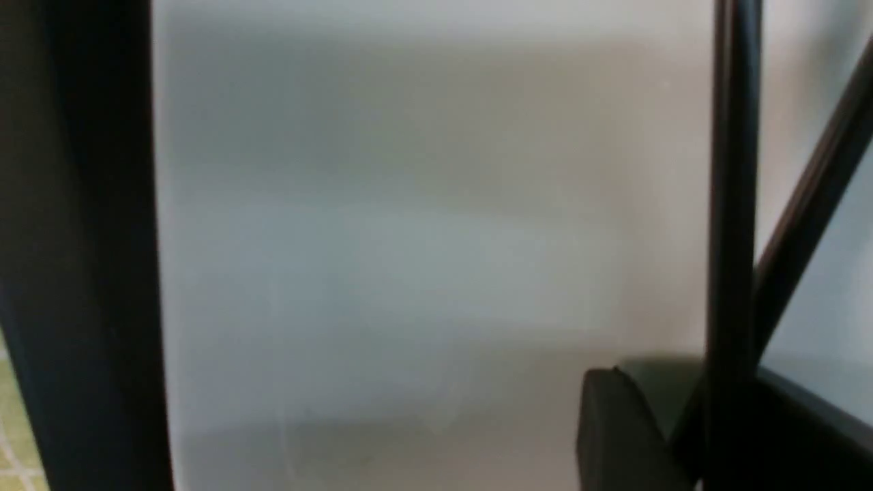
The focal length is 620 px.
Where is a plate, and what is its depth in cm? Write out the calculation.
Location: (410, 239)
Endpoints: (159, 245), (706, 245)
Size in pixels = 706 - 159 = 547 px
True size: about 10.7 cm
Depth = focal length * true size / size in pixels = 620 * 10.7 / 547 = 12.1 cm
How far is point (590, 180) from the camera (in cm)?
10.9
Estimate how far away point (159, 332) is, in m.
0.133
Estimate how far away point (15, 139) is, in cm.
11.0
